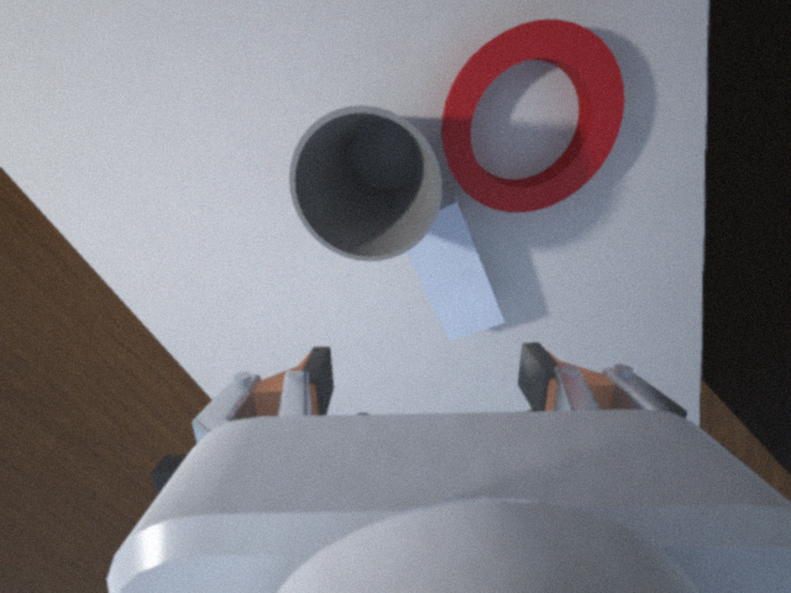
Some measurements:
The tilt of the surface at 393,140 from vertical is 90°.
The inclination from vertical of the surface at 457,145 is 90°.
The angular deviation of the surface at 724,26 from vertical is 0°.
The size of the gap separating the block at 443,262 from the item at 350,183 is 0.012 m.
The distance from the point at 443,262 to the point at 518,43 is 0.141 m.
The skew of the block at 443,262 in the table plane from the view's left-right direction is 64°.
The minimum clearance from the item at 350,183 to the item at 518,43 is 0.013 m.
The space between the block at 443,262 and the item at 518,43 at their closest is 0.007 m.
